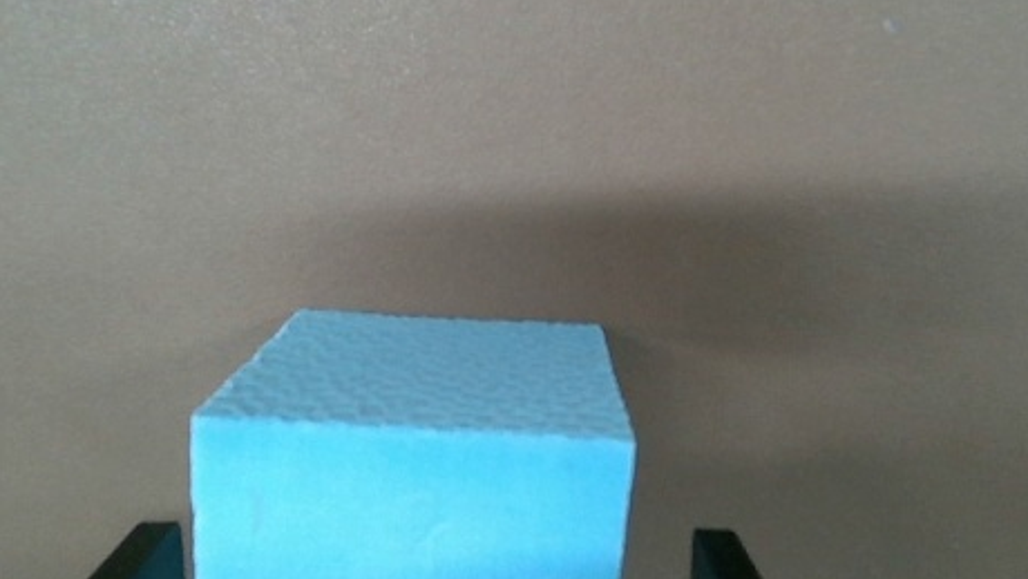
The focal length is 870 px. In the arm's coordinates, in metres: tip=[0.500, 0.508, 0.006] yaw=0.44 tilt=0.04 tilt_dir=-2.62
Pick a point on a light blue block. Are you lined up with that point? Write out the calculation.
Light blue block: at (414, 479)
Spot straight below the gripper: (444, 546)
Error right in the picture ≈ 0.001 m
Error up in the picture ≈ 0.035 m
Picture right, in the arm's axes = (cos(yaw), sin(yaw)) = (cos(0.44), sin(0.44)) = (0.905, 0.426)
Picture up, in the arm's axes = (-sin(yaw), cos(yaw)) = (-0.426, 0.905)
Move = error right * picture right + error up * picture up = 0.001 * (0.905, 0.426) + 0.035 * (-0.426, 0.905) = (-0.014, 0.032) m
Target = tip + move = (0.500, 0.508) + (-0.014, 0.032) = (0.486, 0.540) m
Length of the move = sqrt((-0.014)^2 + 0.032^2) = 0.035 m
Lined up (within 0.02 m)? 0.035 >= 0.02, so no
